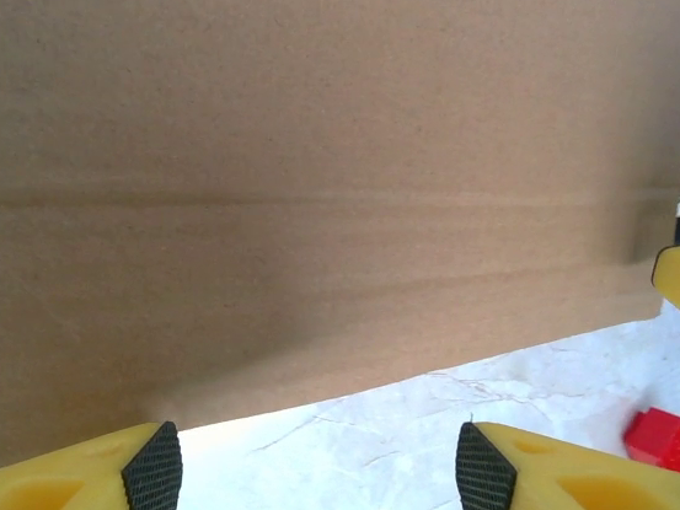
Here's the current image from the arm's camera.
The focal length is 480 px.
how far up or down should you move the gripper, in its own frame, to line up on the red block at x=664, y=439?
Down 14.9 centimeters.
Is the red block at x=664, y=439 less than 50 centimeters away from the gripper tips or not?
Yes.
